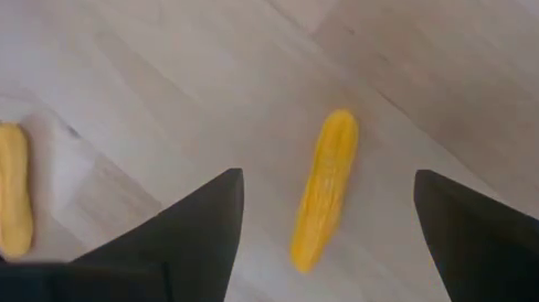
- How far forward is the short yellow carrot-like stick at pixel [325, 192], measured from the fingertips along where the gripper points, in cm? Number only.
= 0.6
